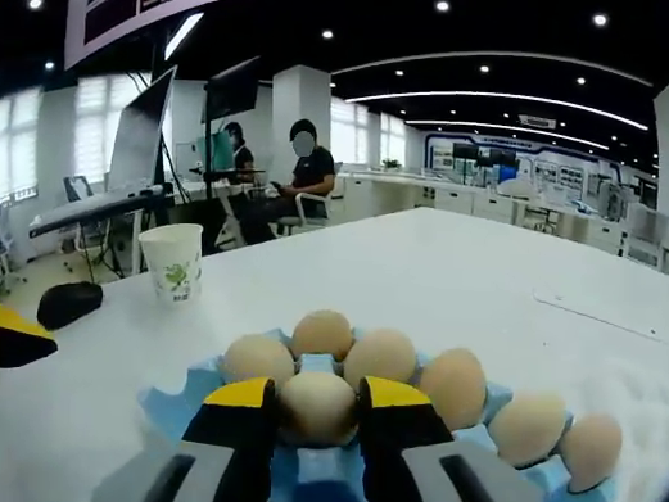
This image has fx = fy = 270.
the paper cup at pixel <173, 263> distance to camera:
22.7 centimetres
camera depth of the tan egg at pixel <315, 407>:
9.2 centimetres
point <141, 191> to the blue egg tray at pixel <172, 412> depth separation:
25.5 centimetres
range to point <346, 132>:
573.3 centimetres
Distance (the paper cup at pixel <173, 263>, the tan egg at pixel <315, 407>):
20.5 centimetres
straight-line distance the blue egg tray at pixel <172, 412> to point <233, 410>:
8.1 centimetres
